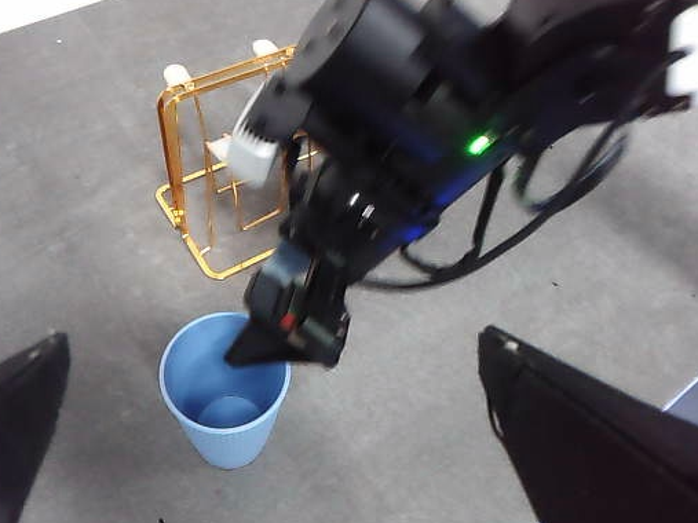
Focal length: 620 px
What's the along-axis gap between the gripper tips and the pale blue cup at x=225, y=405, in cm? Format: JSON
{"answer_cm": 29.9}
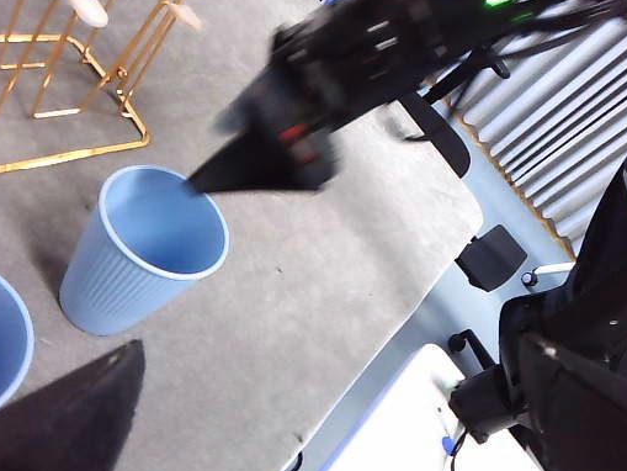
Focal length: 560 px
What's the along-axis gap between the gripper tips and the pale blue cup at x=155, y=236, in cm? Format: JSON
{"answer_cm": 25.3}
